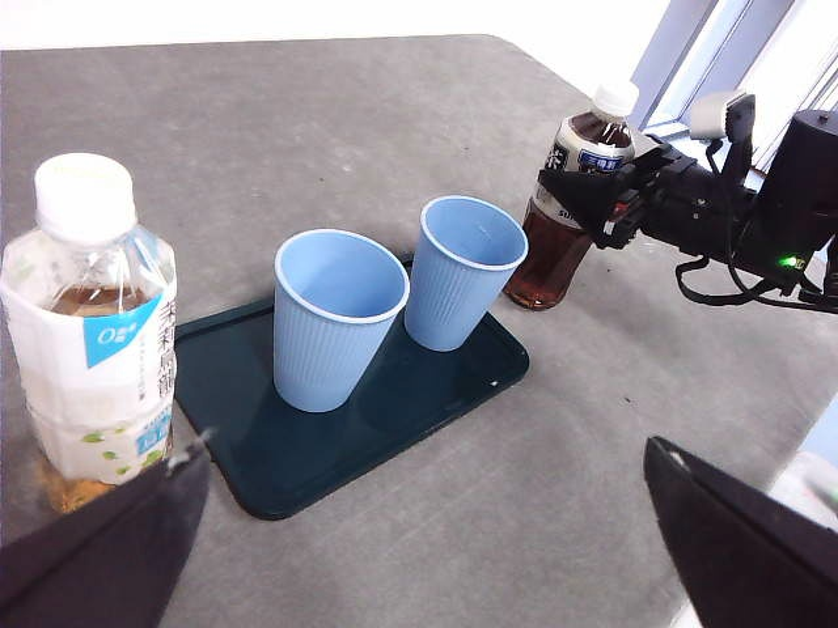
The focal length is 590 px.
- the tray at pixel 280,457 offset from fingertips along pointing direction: 0.227 m
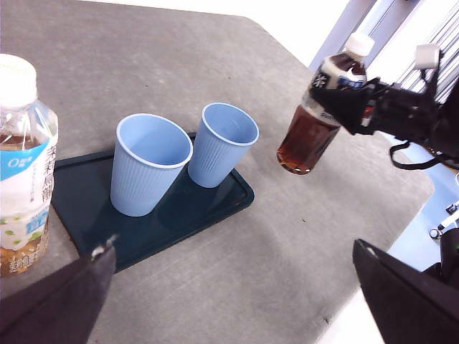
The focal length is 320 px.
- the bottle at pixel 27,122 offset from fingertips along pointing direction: 0.104 m
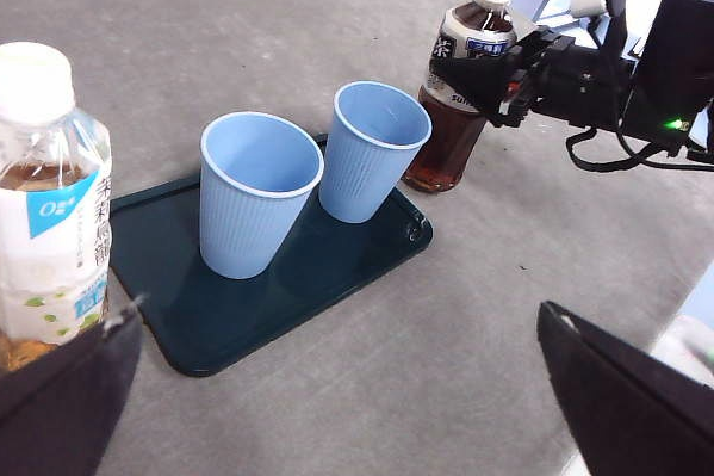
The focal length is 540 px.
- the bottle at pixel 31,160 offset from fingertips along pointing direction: 0.104 m
